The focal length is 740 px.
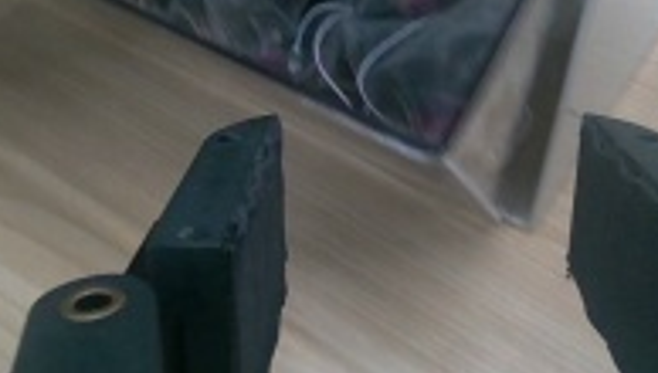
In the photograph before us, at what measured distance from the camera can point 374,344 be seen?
0.208 meters

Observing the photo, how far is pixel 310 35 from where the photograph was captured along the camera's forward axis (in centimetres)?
19.9

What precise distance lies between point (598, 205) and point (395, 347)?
12.2 centimetres

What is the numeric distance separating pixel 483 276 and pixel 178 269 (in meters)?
0.156

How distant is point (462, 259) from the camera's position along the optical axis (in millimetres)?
222

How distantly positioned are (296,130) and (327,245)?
1.97 inches

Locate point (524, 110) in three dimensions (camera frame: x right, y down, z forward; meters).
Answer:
(0.053, -0.021, 0.196)

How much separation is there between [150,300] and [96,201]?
191 millimetres

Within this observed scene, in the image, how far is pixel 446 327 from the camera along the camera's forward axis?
20.9 centimetres

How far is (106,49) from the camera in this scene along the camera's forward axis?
299 millimetres

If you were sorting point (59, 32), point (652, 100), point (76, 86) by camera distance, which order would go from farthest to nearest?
point (59, 32), point (76, 86), point (652, 100)

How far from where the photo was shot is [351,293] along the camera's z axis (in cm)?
21.9

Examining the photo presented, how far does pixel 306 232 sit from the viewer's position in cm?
23.4

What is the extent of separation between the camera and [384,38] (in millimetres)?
188

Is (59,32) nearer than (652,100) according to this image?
No

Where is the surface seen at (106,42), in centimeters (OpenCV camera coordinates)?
(-9.0, -5.9, 30.2)

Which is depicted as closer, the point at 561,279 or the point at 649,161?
the point at 649,161

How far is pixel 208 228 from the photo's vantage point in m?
0.076

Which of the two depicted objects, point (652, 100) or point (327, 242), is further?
point (652, 100)

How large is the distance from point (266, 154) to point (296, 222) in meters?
0.143

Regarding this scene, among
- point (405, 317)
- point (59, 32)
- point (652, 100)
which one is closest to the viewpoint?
point (405, 317)

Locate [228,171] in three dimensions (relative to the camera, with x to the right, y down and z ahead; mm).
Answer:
(-12, -2, 89)
